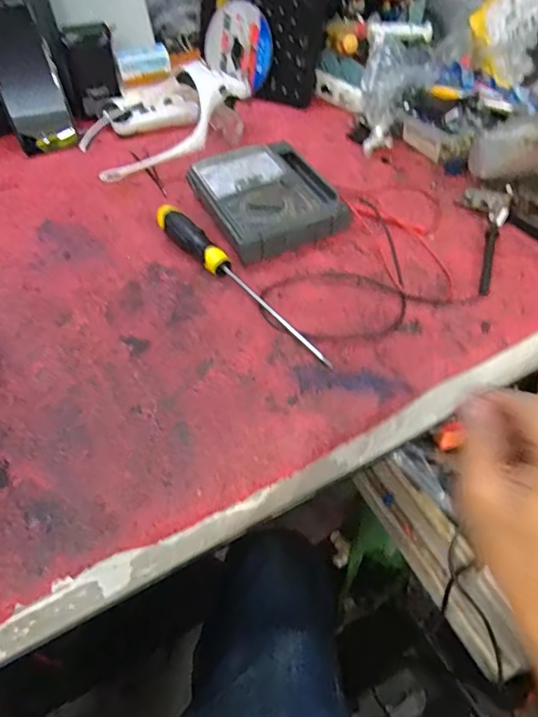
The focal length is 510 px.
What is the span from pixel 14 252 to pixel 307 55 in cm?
44.4

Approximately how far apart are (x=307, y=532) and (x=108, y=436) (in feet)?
1.784

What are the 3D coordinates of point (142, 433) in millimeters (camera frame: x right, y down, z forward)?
(-94, 55, 376)

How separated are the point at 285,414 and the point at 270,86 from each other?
1.695ft

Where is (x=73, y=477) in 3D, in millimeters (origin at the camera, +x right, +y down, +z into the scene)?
(-138, 83, 357)

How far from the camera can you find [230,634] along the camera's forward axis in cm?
51.4

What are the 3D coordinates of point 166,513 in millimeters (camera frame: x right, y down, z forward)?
(-68, 103, 336)

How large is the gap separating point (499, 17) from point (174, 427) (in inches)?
23.40

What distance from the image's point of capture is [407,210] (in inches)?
21.33

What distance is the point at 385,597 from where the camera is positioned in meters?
0.923

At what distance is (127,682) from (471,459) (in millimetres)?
918

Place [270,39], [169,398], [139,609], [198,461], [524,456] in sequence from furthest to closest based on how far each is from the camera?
[139,609]
[270,39]
[169,398]
[198,461]
[524,456]

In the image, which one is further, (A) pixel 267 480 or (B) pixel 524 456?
(A) pixel 267 480

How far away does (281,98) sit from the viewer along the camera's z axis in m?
0.698

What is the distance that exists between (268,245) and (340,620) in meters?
0.764

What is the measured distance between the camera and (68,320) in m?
0.449

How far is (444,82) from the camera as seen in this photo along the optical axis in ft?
1.948

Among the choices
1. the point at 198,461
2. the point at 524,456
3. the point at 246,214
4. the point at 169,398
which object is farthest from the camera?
the point at 246,214

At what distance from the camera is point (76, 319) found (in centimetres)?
45.2

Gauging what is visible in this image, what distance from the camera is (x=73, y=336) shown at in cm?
43.9

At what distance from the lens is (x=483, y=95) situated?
1.874ft

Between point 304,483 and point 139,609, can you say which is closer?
point 304,483
